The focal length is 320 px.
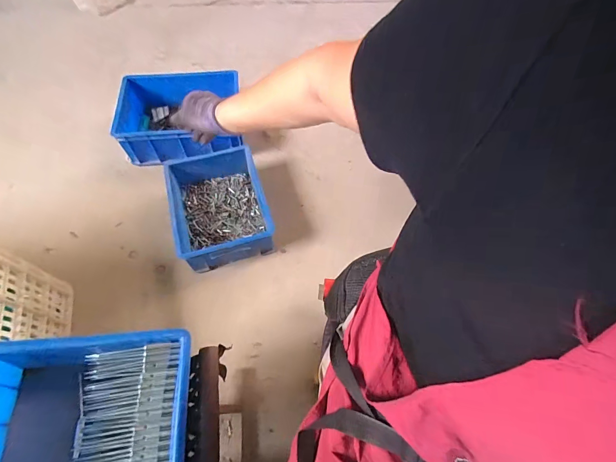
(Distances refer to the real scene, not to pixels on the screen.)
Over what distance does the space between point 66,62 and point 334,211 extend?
139.3 cm

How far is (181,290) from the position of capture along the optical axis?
0.940 m

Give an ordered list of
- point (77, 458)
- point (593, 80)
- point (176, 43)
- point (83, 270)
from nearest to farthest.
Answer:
point (593, 80) < point (77, 458) < point (83, 270) < point (176, 43)

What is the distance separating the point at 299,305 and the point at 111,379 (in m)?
0.528

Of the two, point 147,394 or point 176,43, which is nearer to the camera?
point 147,394

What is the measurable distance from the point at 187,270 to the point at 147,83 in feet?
2.394

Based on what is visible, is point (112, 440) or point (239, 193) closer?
point (112, 440)

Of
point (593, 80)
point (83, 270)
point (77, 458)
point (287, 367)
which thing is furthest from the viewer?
point (83, 270)

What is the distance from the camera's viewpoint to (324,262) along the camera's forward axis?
1.011 metres

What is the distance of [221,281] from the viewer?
0.963m

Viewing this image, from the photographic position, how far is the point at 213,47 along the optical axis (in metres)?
1.563

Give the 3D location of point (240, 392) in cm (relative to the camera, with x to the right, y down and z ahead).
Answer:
(-16.8, 40.2, 80.0)

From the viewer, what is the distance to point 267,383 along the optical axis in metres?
0.826

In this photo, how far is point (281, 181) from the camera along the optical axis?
1.157 metres

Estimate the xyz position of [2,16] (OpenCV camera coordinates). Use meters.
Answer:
(-1.429, -1.002, 1.503)

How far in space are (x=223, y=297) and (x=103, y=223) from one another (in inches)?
19.19

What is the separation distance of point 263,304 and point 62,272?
0.583 metres

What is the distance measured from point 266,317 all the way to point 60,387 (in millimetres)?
486

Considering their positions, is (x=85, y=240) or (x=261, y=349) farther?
(x=85, y=240)

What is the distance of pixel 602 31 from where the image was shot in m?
0.172

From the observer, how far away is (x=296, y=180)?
1156 mm

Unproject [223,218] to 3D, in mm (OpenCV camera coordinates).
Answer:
(-273, -41, 1038)

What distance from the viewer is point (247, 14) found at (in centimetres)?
160.0
